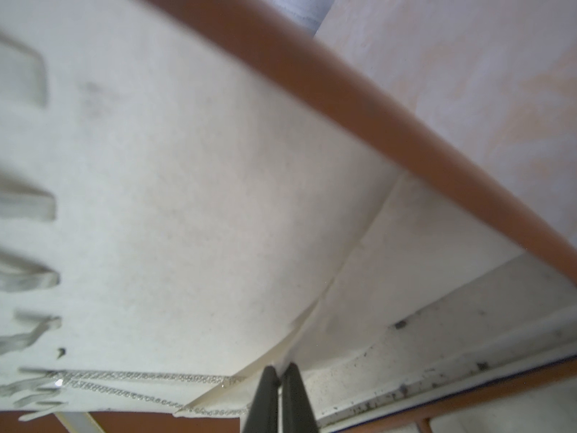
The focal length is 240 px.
Q1. Say whether pixel 53,62 is located less than 8 centimetres from the camera that shot this. True or false?
A1. true

Q2. Say whether pixel 554,129 is located less than 5 centimetres from the camera that shot this. True or false?
A2. false

Q3. Say whether pixel 411,102 is located less than 8 centimetres from the camera that shot this. True or false?
A3. false

Q4. Say whether pixel 520,184 is located less than 6 centimetres from the camera that shot this. True or false?
A4. false

Q5. Say whether pixel 113,106 is located less than 8 centimetres from the camera that shot this. True or false?
A5. true

